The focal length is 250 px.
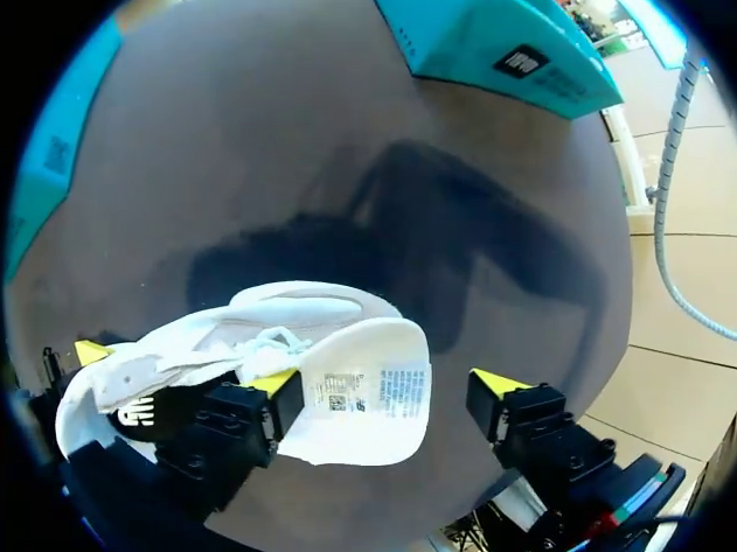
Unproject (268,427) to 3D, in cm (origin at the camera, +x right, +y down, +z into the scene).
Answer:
(-3.8, 5.4, 7.1)

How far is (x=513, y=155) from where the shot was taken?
0.742 ft

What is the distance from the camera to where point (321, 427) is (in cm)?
11.2

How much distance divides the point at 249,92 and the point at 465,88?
22.8cm

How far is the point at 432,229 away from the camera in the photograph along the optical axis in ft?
0.660

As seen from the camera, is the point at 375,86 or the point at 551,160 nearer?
the point at 375,86

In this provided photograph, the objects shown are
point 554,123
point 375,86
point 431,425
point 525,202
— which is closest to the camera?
point 375,86

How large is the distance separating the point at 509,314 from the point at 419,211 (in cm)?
14.8

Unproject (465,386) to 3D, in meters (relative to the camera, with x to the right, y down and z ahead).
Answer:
(0.098, 0.114, 0.220)

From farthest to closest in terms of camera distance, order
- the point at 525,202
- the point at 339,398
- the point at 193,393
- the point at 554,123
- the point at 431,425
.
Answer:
the point at 554,123 > the point at 525,202 > the point at 431,425 > the point at 193,393 > the point at 339,398

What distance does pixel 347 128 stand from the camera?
6.96 inches

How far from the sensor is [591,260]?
0.288 meters

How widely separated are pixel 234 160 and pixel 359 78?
134 mm

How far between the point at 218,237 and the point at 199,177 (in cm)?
5.4

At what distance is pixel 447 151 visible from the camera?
0.662 ft

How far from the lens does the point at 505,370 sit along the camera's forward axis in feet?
0.771

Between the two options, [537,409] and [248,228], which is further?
[248,228]

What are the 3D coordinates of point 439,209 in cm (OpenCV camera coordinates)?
(6.1, -5.8, 20.2)

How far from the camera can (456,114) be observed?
203 millimetres

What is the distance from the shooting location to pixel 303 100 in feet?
0.541

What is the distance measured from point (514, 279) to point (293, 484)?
1.052 feet

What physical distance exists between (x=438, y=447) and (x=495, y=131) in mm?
365

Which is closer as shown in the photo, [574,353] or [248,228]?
[248,228]
